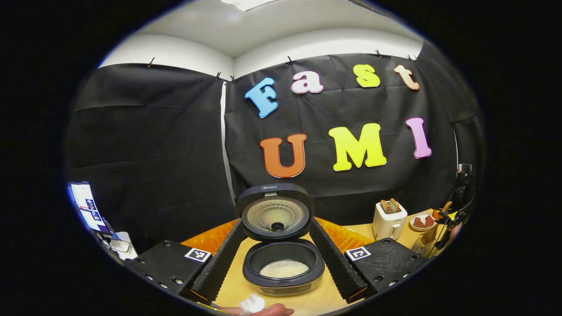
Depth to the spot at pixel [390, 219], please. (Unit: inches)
Its depth is about 13.1 inches.
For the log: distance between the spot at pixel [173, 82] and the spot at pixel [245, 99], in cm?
Roughly 63.5 centimeters in a straight line.
